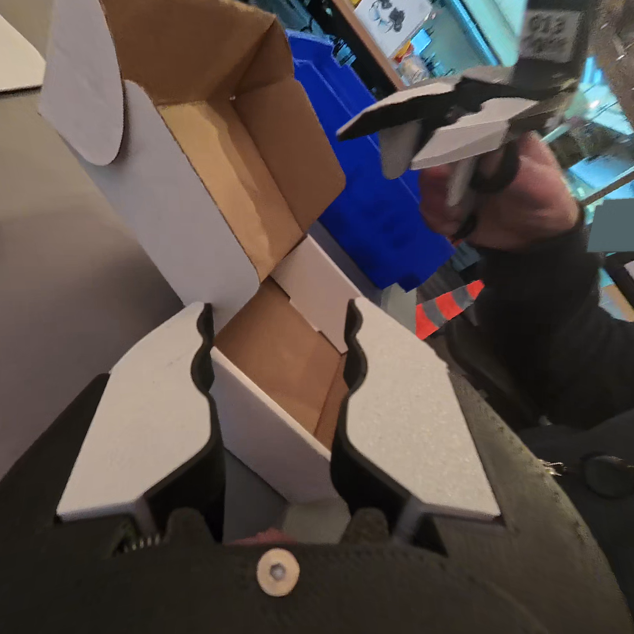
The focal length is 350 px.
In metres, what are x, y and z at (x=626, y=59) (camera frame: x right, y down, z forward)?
(3.834, -3.227, 5.015)

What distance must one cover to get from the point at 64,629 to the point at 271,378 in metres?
0.20

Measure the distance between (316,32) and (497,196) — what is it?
4.88 metres

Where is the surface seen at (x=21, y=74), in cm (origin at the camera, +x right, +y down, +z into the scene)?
(-19.1, -15.5, 20.9)

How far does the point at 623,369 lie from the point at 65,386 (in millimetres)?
483

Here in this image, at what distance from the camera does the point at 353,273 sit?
0.44m

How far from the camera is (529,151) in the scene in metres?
0.29

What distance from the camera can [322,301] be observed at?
29.3cm

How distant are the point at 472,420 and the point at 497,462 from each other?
11 millimetres

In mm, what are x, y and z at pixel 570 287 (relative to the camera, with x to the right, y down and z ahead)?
(235, -26, 358)

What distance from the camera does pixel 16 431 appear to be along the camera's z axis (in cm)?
12.5

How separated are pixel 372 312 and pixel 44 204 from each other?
0.632ft

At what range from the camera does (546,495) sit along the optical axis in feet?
0.22

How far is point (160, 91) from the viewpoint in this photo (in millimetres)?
151

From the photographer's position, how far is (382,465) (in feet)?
0.22

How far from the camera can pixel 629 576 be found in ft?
0.77

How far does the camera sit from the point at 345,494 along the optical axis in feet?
0.24

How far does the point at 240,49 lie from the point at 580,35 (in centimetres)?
22.7
